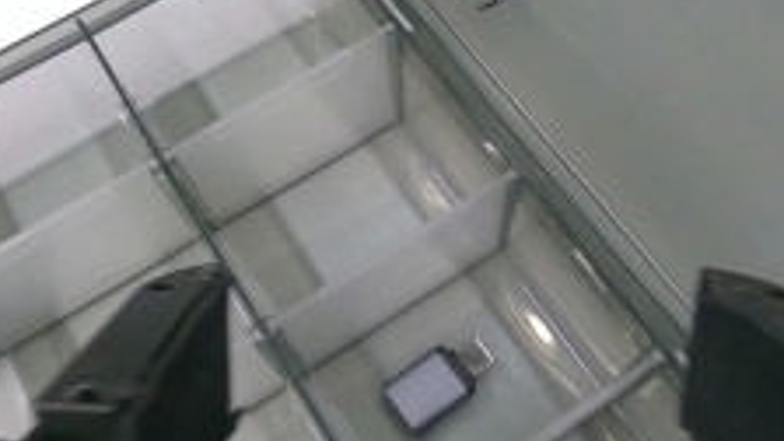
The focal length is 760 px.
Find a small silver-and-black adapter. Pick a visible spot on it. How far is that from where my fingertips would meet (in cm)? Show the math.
Where the fingertips would meet: pixel (444, 303), depth ≈ 11.2 cm
Small silver-and-black adapter: pixel (432, 386), depth ≈ 18.2 cm
Ahead = object depth - fingertip depth = 18.2 - 11.2 = 7.0 cm
Right of the fingertips ≈ 0.3 cm
Down from the fingertips ≈ 2.4 cm
Straight-line distance = √(ahead² + right² + down²) = √(7.0² + 0.3² + 2.4²) = 7.4 cm
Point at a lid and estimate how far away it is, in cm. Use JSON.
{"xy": [768, 124], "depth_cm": 20.7}
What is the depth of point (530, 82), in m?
0.21
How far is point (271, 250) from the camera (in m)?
0.20
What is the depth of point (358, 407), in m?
0.19
